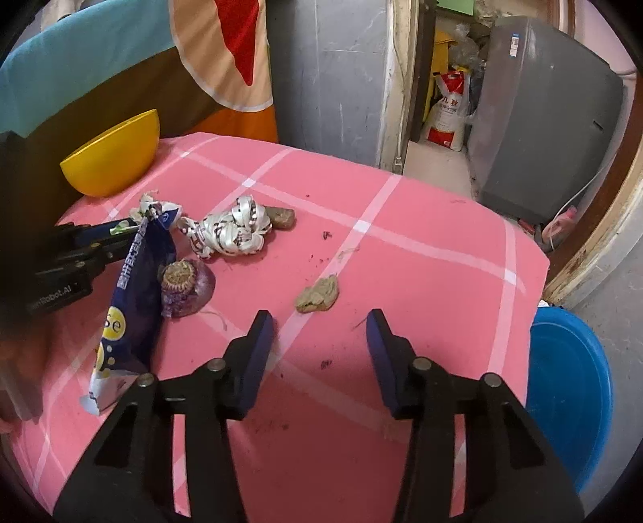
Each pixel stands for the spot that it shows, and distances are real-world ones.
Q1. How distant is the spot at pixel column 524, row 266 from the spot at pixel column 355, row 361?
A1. Approximately 13.4 centimeters.

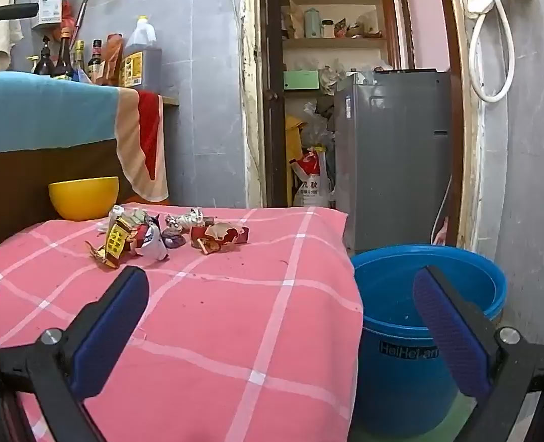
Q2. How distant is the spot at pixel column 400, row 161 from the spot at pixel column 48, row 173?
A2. Approximately 121.7 centimeters.

